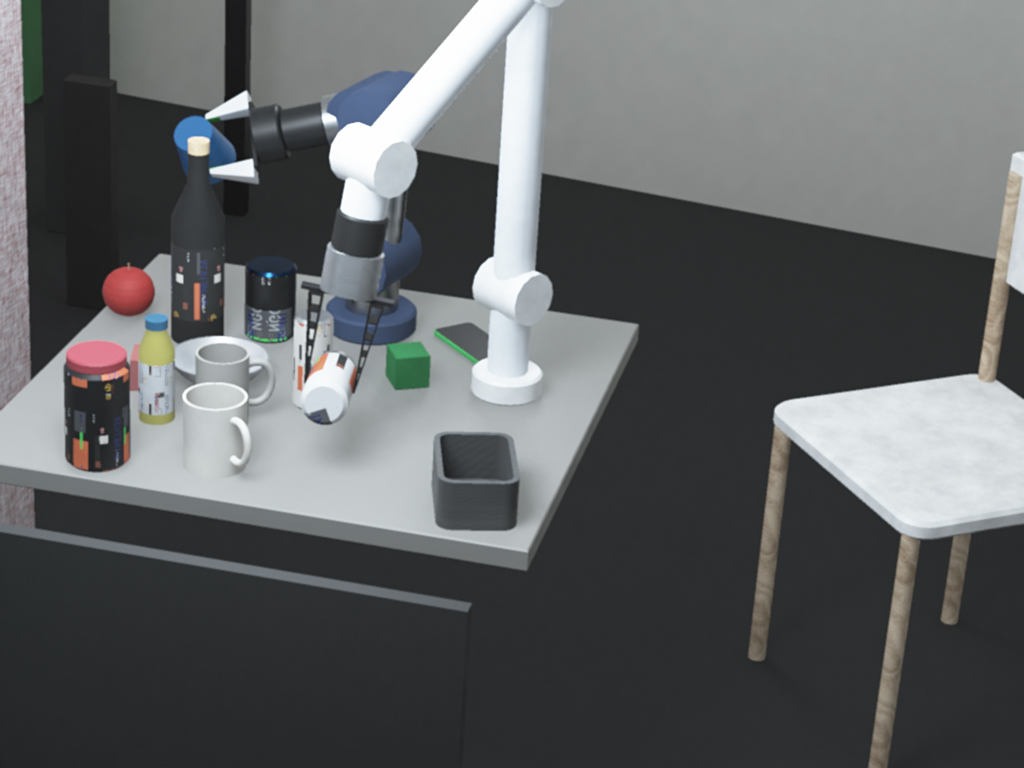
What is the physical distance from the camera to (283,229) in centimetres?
572.5

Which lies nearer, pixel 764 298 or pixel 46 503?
pixel 46 503

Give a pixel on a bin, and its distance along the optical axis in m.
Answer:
(475,481), 3.074 m

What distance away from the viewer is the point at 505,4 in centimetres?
316.7

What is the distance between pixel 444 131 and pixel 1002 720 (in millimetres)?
2714

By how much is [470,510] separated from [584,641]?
1090mm

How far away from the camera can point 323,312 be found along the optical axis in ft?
11.006

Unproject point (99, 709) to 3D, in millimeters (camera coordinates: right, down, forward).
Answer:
(-476, 375, 2846)

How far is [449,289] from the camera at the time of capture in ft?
17.912

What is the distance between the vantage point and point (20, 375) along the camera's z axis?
397.6 centimetres

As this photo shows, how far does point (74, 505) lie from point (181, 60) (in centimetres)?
224.4

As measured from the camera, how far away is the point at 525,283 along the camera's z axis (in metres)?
3.358

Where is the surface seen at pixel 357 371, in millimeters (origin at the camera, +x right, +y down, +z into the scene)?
(-200, -16, 3190)

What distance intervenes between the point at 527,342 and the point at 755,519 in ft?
4.101

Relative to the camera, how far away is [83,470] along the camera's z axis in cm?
318.1

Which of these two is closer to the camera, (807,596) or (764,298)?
(807,596)

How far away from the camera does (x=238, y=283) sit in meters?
3.770

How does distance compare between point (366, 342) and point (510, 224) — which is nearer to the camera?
point (510, 224)

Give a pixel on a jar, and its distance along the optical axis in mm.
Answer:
[329, 388], 3137 mm
